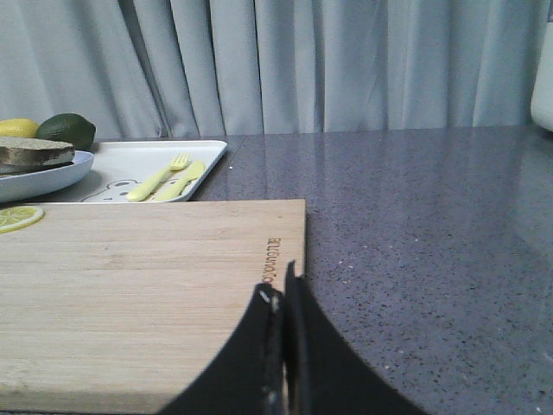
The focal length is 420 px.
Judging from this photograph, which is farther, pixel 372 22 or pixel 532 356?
pixel 372 22

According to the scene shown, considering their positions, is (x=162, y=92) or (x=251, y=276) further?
(x=162, y=92)

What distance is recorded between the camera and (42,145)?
0.489 metres

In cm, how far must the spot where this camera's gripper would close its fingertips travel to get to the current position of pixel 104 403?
14.3

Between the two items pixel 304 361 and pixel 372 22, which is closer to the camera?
pixel 304 361

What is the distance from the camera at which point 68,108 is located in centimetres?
79.3

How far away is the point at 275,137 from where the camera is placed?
0.748 metres

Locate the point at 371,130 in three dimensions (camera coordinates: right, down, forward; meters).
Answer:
(0.172, -0.119, 0.753)

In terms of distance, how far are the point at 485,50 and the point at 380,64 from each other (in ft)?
0.513

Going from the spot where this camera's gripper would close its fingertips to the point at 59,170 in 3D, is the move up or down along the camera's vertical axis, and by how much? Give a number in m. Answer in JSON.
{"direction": "up", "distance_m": 0.060}

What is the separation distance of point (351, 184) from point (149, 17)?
46.0cm

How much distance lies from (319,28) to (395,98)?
17.2 cm

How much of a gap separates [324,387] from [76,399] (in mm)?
189

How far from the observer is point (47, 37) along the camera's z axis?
743 mm

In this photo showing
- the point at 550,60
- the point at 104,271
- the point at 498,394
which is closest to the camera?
the point at 498,394

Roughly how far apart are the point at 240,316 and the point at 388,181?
1.017 feet

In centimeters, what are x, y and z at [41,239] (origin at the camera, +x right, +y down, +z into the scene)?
(-19.7, 3.6, 36.4)

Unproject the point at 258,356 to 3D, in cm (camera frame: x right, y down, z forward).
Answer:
(-0.3, 2.9, 7.7)

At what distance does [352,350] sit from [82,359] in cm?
19.5

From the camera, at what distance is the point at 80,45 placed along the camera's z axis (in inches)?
29.14

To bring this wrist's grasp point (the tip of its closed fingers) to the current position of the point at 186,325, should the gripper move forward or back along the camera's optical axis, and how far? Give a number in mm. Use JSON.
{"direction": "forward", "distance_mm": 130}

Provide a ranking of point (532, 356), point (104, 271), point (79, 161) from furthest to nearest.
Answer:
point (79, 161)
point (104, 271)
point (532, 356)

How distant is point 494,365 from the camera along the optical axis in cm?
22.8

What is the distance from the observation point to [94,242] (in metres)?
0.354

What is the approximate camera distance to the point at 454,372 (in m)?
0.225

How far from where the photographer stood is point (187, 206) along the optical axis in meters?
0.418

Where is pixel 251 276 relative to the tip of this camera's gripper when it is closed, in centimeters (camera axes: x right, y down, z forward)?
(-1.9, 2.2, 17.5)
